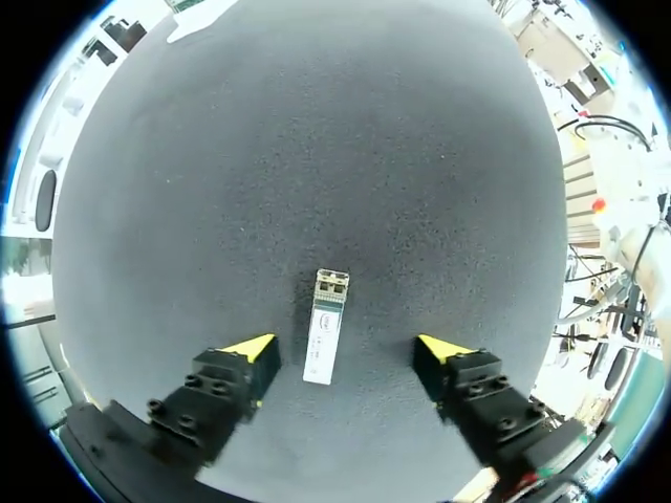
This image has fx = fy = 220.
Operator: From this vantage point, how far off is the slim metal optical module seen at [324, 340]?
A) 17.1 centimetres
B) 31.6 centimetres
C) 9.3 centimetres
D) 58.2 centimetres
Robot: C)
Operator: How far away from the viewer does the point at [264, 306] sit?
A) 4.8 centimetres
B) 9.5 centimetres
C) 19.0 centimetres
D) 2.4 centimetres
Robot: B)
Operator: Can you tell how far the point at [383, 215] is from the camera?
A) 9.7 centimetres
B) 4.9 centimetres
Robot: A)
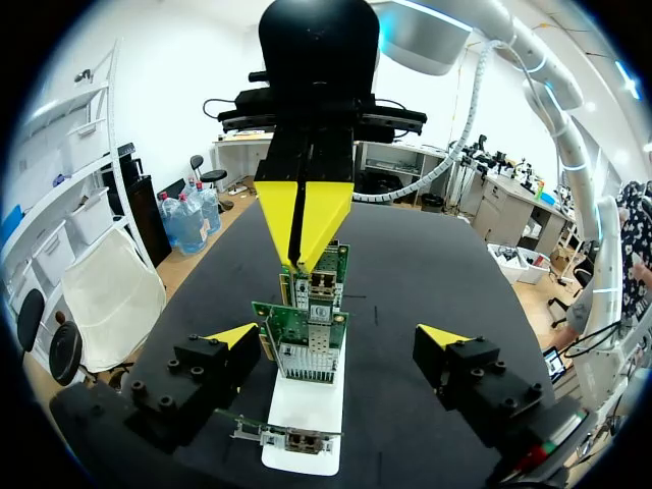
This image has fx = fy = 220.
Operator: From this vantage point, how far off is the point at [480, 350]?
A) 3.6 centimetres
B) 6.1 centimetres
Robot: B)
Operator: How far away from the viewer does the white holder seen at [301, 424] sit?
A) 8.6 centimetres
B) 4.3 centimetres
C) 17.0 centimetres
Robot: C)
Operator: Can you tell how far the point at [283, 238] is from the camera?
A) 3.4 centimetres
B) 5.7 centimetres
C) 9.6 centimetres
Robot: C)
